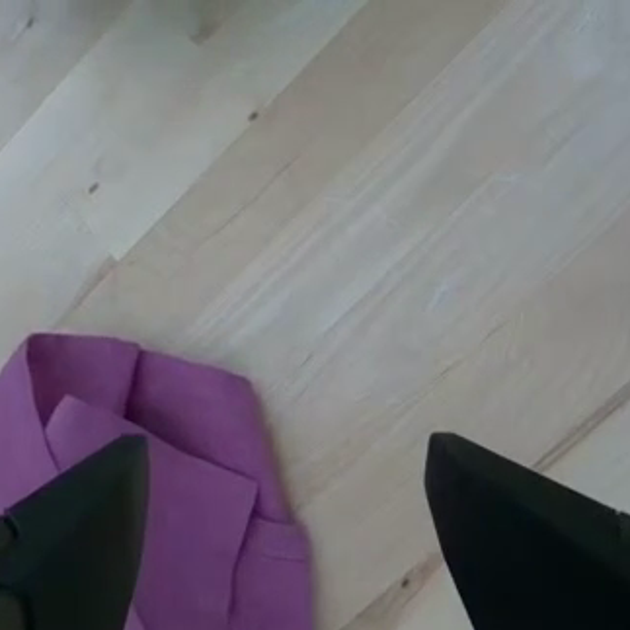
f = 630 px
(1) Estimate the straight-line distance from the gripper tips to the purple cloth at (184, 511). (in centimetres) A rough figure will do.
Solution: approximately 15 cm
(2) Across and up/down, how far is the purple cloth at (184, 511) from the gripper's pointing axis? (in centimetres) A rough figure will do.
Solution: 3 cm to the left and 9 cm down
